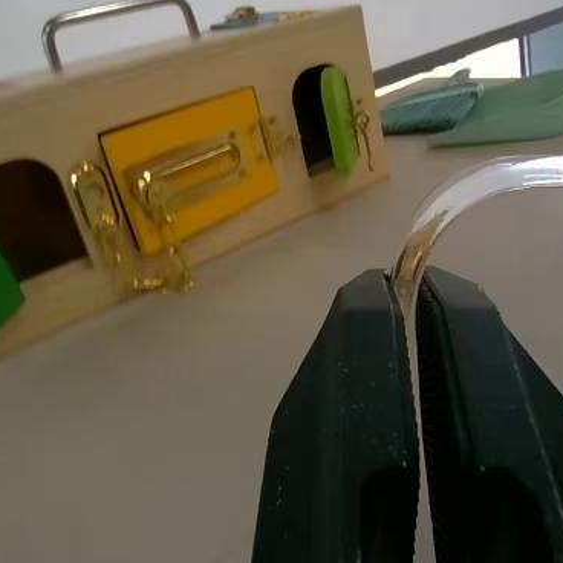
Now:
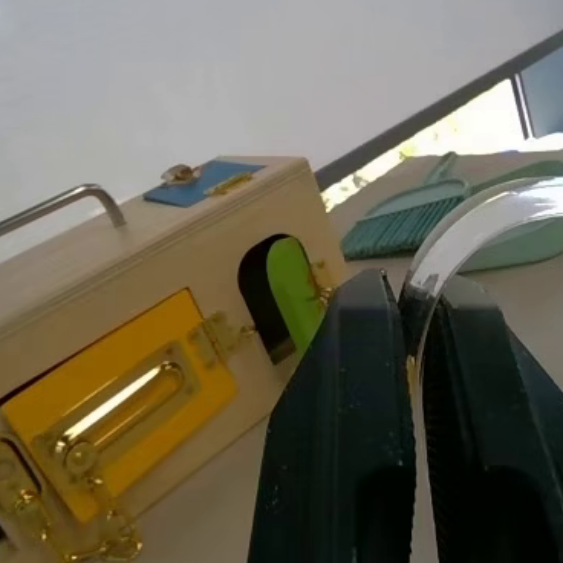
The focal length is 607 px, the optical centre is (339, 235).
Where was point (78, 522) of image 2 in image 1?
[145, 253]
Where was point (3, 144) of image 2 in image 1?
out of view
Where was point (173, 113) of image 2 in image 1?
[215, 3]
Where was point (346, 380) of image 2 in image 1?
on the gripper
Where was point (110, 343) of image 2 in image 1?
[188, 113]
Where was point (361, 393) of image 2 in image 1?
on the gripper
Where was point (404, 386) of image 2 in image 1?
on the gripper
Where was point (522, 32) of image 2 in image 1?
out of view
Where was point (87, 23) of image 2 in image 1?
out of view
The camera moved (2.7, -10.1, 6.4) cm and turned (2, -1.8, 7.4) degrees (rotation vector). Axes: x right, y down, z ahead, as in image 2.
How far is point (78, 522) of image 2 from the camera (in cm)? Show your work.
In image 1: (145, 253)
Lens distortion: small
Corrected for the turn = (145, 253) rotated by (-2, 1.8, -7.4) degrees = (171, 297)
Disparity in y = 297 - 522 = -225 px
Pixels from centre = 297 - 235 = 62 px
Depth = (focal length × move down - pixels from centre × move ahead) / disparity = (607 × (-10.1) - 62 × 6.4) / (-225) = (-6130.7 - 396.8) / (-225) = -6527.5 / (-225) = 29.0 cm
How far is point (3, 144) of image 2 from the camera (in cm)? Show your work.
In image 1: out of view, so can't triangulate
Estimated depth ≈ 58.7 cm
